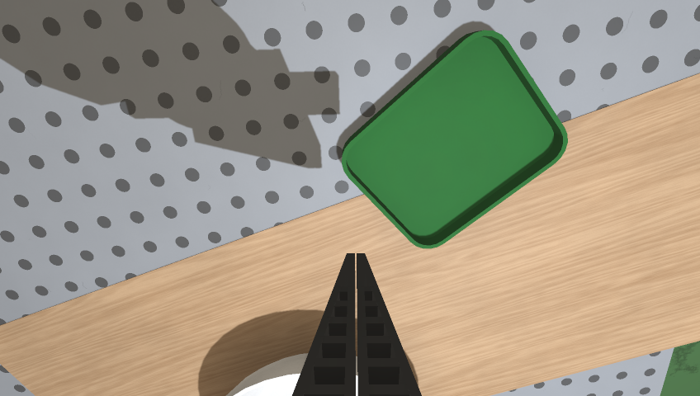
<question>Quick one: depth of the tray at (456, 141)? Reply in plain English.</question>
<answer>It's roughly 19.8 cm from the lens.</answer>
<question>Work out how far pixel (599, 76) is from the camera's viewpoint. Reply in plain English.</question>
<answer>It's about 18.8 cm away.</answer>
<question>How far back from the lens is pixel (143, 14)? Reply in plain English.</question>
<answer>17.4 cm or so.</answer>
<question>Say whether pixel (578, 132) is located less than 8.2 cm from the camera that shot this.</question>
<answer>no</answer>
<question>Depth reading at pixel (611, 378)? Reply in plain English.</question>
<answer>Around 28.1 cm.</answer>
<question>Camera-to-pixel (425, 90) range? Reply in plain English.</question>
<answer>It's about 18.6 cm away.</answer>
<question>Under 52 cm from the camera, pixel (544, 228)?</question>
<answer>yes</answer>
